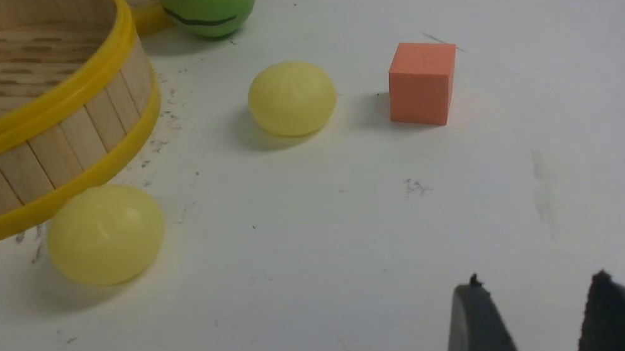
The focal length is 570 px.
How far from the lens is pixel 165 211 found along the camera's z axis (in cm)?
32.2

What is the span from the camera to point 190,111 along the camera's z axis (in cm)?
39.4

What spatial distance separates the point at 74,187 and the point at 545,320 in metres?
0.258

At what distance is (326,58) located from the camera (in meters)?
0.422

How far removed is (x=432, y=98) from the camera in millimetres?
337

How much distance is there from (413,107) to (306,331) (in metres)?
0.157

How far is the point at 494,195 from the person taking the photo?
0.983 ft

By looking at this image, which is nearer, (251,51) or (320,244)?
(320,244)

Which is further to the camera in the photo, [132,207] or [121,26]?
[121,26]

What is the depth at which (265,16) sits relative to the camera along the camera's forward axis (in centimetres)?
48.3

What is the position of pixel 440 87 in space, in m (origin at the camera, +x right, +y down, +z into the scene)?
(0.073, -0.051, 0.330)

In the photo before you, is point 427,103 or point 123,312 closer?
point 123,312

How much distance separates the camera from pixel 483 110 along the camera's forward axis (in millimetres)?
354

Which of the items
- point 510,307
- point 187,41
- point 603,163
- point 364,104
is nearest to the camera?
point 510,307

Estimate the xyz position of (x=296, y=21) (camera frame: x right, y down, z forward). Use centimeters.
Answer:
(-1.3, -12.6, 47.0)

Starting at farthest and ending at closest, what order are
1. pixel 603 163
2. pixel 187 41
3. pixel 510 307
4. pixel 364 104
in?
pixel 187 41
pixel 364 104
pixel 603 163
pixel 510 307

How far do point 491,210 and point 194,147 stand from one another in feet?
0.605

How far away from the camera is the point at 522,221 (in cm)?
28.4

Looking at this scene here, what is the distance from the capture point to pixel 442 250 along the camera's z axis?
277 millimetres

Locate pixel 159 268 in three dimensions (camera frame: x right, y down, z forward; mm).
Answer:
(-78, 48, 292)

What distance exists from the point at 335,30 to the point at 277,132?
14.1 centimetres

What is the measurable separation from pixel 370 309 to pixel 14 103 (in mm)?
273

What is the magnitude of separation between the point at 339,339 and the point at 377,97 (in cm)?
18.2
